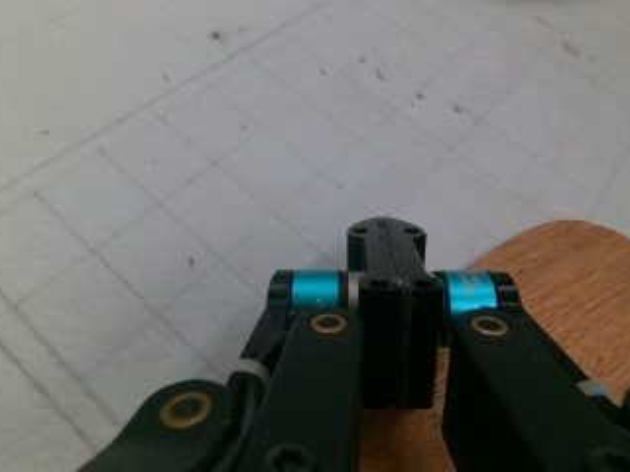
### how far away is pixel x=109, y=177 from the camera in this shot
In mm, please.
118 mm

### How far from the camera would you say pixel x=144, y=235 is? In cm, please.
11.1 cm

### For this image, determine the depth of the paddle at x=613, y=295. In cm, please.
9.8 cm

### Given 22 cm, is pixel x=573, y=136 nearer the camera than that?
Yes

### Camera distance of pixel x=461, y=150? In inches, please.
5.4 in

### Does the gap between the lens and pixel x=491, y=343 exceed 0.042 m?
Yes

